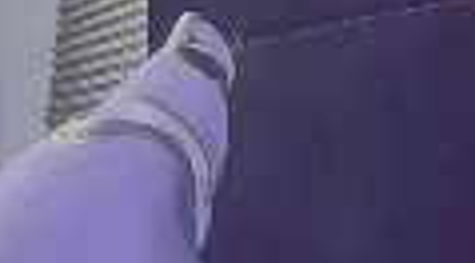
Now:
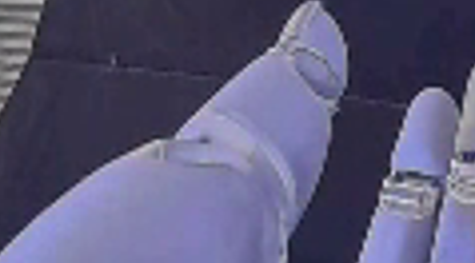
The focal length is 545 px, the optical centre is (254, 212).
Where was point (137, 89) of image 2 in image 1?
[271, 59]
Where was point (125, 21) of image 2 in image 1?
out of view
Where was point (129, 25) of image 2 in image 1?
out of view
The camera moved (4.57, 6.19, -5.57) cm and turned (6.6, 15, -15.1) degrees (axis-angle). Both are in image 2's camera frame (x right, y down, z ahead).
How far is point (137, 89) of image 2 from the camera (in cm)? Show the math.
Match in image 1: (271, 59)
Lens distortion: too large to triangulate
Depth ≈ 102.9 cm
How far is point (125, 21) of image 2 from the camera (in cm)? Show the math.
Match in image 1: out of view, so can't triangulate
Depth ≈ 109.2 cm
